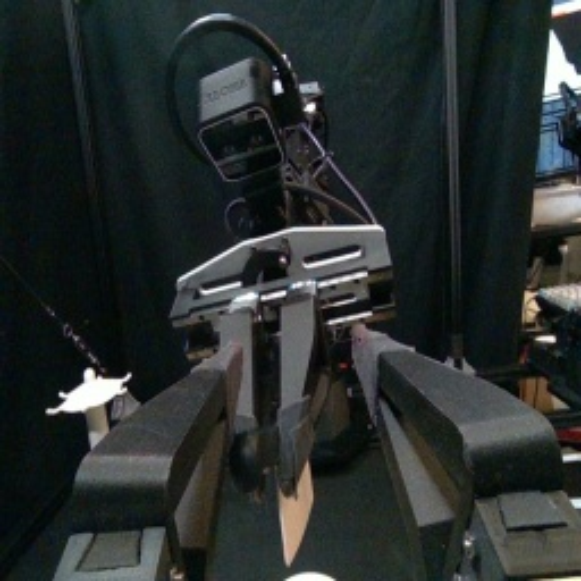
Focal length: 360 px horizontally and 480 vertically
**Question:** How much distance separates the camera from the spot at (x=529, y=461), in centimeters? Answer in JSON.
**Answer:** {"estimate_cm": 7.2}

